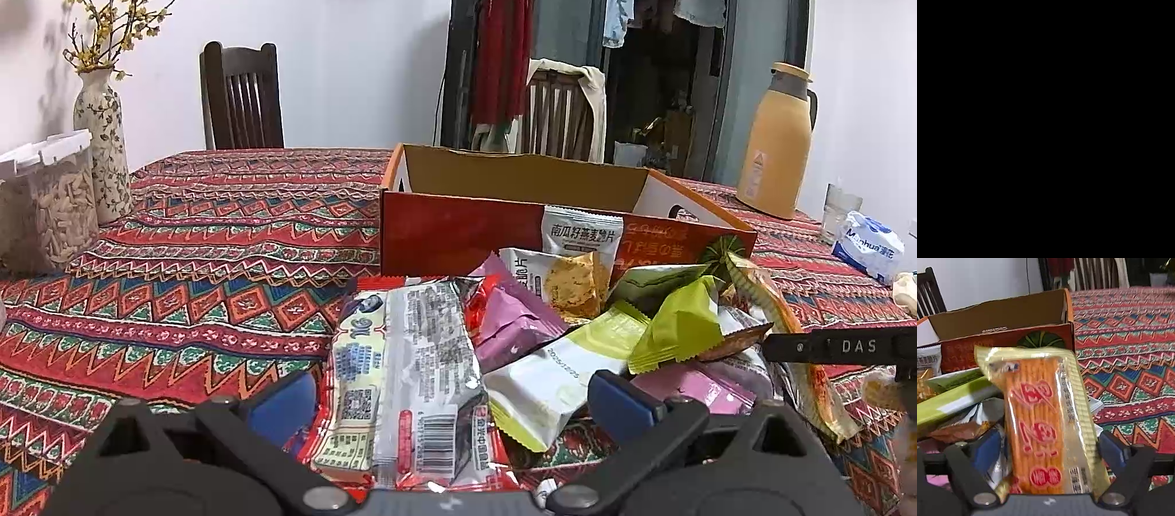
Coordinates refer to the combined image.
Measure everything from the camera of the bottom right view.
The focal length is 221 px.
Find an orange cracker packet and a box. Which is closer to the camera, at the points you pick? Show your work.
Orange cracker packet: at (1038, 420), depth ≈ 13.0 cm
Box: at (1002, 323), depth ≈ 44.4 cm
Compare the depths: 13.0 < 44.4
Closer: orange cracker packet
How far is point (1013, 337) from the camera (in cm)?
22.6
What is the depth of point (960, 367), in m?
0.247
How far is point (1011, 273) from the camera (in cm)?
177.7
